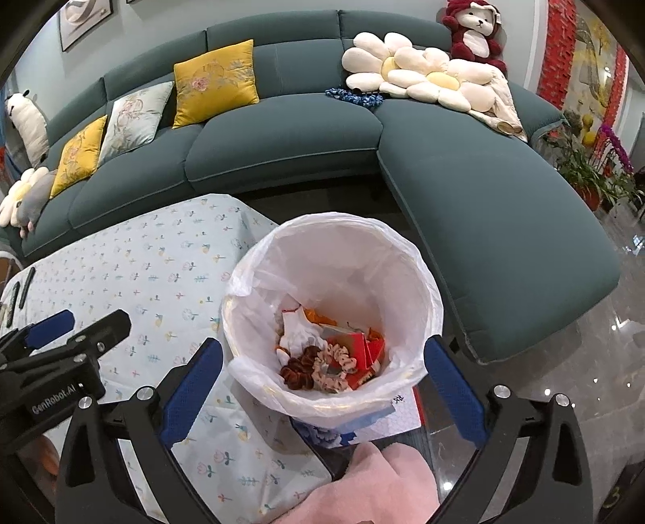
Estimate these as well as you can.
### Which would the camera see as farther away: the surface at (177, 386) or the surface at (534, 258)? Use a full sentence.
Comparing how far the surface at (177, 386) and the surface at (534, 258) are from the camera, the farther is the surface at (534, 258).

### Which would the camera see as farther away: the surface at (162, 179) or the surface at (470, 409)? Use a full sentence.
Comparing how far the surface at (162, 179) and the surface at (470, 409) are from the camera, the farther is the surface at (162, 179).

### Which would the camera see as farther away: the surface at (381, 425) or the surface at (175, 291)? Use a full sentence.
Comparing how far the surface at (381, 425) and the surface at (175, 291) are from the camera, the farther is the surface at (381, 425).

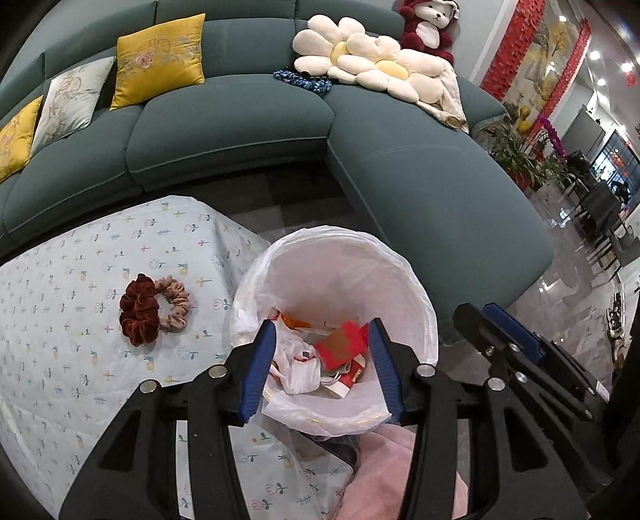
### Which would the camera see as farther away: the surface at (147, 163) or the surface at (443, 75)? Use a full sentence.
Comparing how far the surface at (147, 163) and the surface at (443, 75) are from the camera, the farther is the surface at (443, 75).

### Which would the camera see as farther away: the surface at (182, 336) or the surface at (418, 99)? Use a full sentence.
Comparing how far the surface at (182, 336) and the surface at (418, 99) are from the camera, the farther is the surface at (418, 99).

### Which would the camera see as farther away: the surface at (207, 153) or the surface at (277, 198)? Use a full sentence.
Comparing how far the surface at (207, 153) and the surface at (277, 198) are from the camera, the farther is the surface at (277, 198).

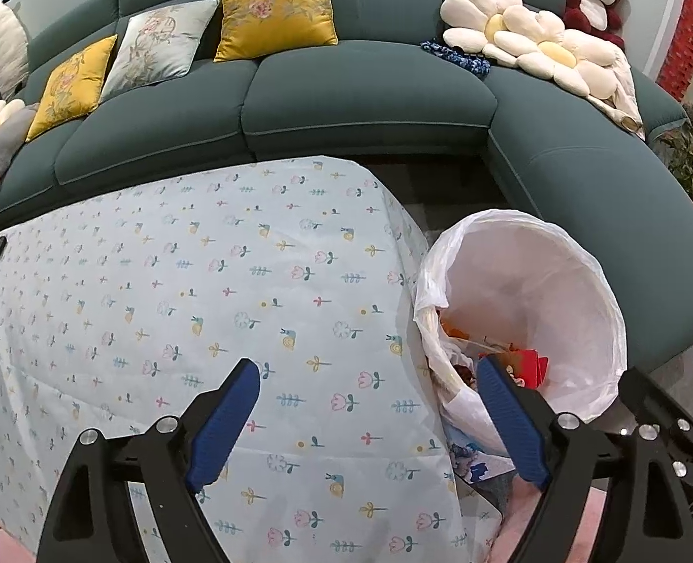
### Which would the camera see as farther away: the surface at (256, 265) or the surface at (129, 138)? Use a full sentence.
Comparing how far the surface at (256, 265) and the surface at (129, 138) are from the camera, the farther is the surface at (129, 138).

### Which would the camera see as farther away: the surface at (329, 520) or the surface at (204, 297)? Use a full sentence.
Comparing how far the surface at (329, 520) and the surface at (204, 297) are from the camera, the farther is the surface at (204, 297).

### Which would the camera see as farther away: the surface at (240, 159) or the surface at (478, 253)? Use a full sentence.
Comparing how far the surface at (240, 159) and the surface at (478, 253) are from the camera, the farther is the surface at (240, 159).

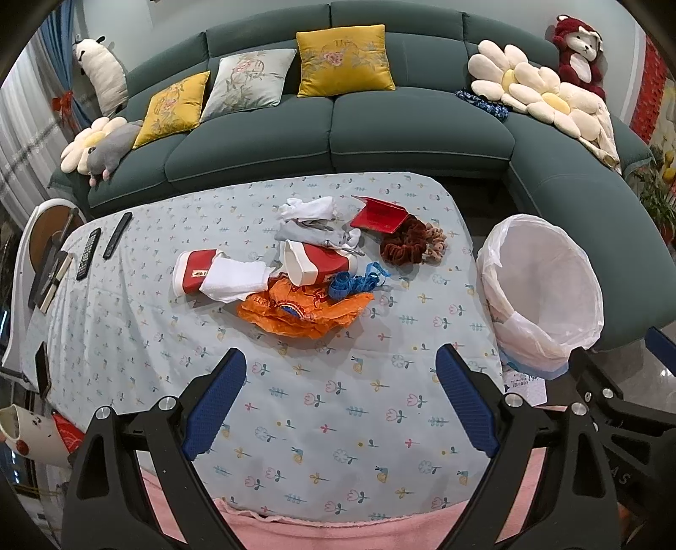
### Which would the camera see as farther away: the surface at (141, 251) or the surface at (556, 273)? Use a full sentence.
Comparing how far the surface at (141, 251) and the surface at (556, 273) are from the camera, the farther is the surface at (141, 251).

### Which would the camera see as farther away: the surface at (429, 100) or the surface at (550, 184)? Use a full sentence.
Comparing how far the surface at (429, 100) and the surface at (550, 184) are from the camera, the farther is the surface at (429, 100).

### Which would the camera see as farther away: the surface at (441, 222) or the surface at (495, 334)? Use a full sentence.
Comparing how far the surface at (441, 222) and the surface at (495, 334) are from the camera, the farther is the surface at (441, 222).

